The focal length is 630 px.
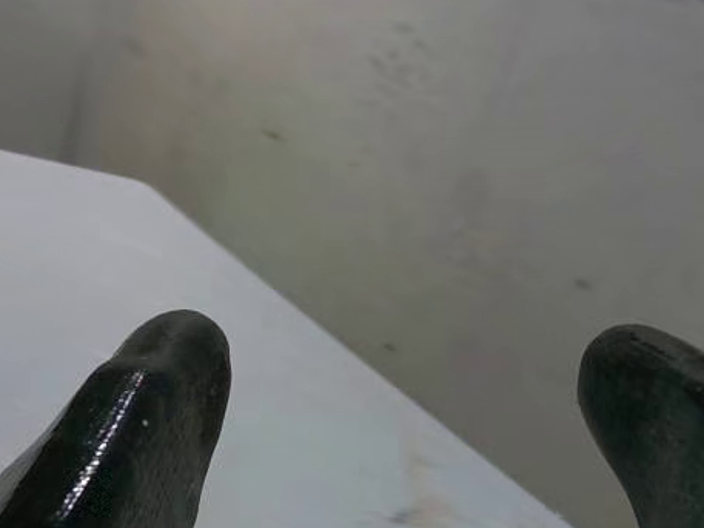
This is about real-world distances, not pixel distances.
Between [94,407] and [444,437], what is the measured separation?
0.38 m

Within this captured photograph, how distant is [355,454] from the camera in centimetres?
35.5

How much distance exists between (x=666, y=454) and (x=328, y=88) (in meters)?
0.91

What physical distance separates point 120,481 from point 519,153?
0.75 meters

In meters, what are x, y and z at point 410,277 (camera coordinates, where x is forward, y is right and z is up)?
(0.801, 0.075, -0.019)

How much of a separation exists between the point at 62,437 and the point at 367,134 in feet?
2.74

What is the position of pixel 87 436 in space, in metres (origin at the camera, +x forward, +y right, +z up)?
(0.065, -0.027, -0.018)

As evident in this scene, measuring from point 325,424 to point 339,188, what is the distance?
1.825 ft

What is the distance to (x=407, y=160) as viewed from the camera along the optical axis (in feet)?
2.72

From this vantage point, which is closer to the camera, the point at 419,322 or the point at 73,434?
the point at 73,434

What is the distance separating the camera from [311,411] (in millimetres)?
388

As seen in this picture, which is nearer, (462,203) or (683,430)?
(683,430)

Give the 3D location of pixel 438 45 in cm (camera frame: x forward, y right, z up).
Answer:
(82.5, 11.2, 28.1)

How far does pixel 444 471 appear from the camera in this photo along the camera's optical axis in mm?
374

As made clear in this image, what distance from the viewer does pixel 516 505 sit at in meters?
0.37

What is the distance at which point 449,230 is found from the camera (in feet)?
2.56

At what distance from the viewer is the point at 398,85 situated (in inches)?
33.62

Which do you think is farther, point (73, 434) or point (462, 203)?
point (462, 203)

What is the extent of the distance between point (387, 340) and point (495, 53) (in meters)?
0.38

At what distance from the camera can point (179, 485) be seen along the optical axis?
7.8 cm

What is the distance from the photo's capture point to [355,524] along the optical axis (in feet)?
0.95
